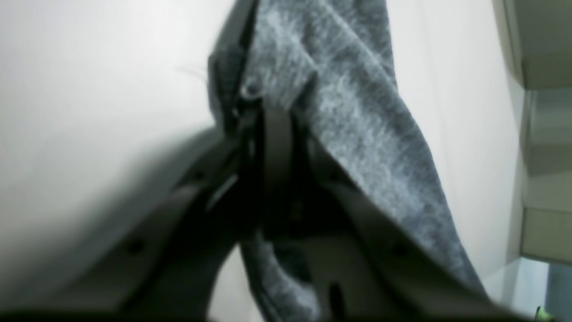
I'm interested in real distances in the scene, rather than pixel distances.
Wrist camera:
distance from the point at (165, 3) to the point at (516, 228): 74.6 centimeters
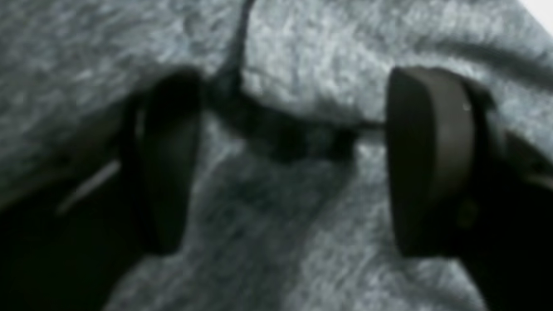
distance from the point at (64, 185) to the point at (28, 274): 1.3 centimeters
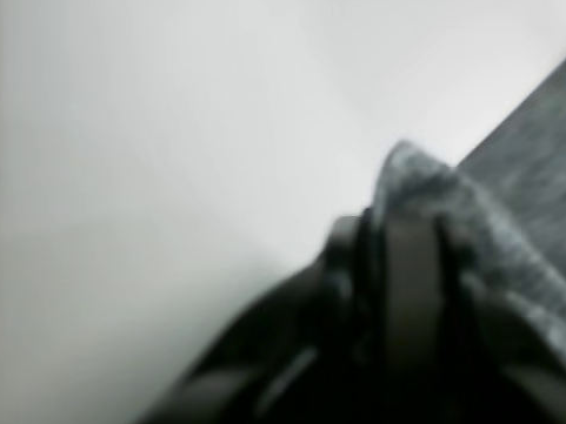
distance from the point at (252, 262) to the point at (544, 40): 13.4 centimeters
